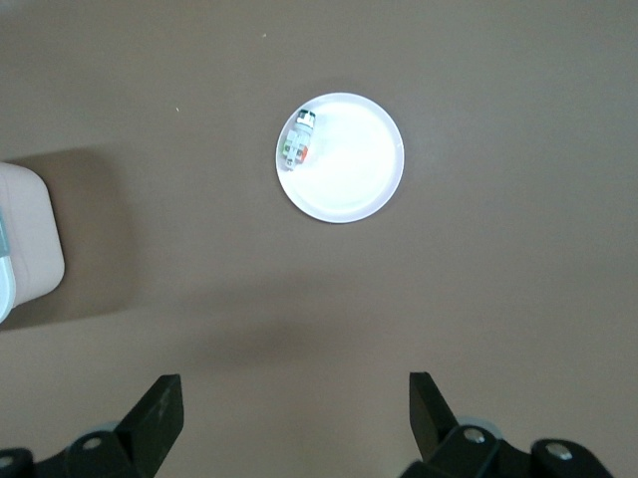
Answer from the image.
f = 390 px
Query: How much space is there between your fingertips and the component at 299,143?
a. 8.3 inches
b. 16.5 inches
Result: b
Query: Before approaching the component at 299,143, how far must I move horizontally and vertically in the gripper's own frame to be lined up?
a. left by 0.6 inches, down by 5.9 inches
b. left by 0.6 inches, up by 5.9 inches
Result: b
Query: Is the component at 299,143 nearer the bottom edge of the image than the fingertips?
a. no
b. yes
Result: a
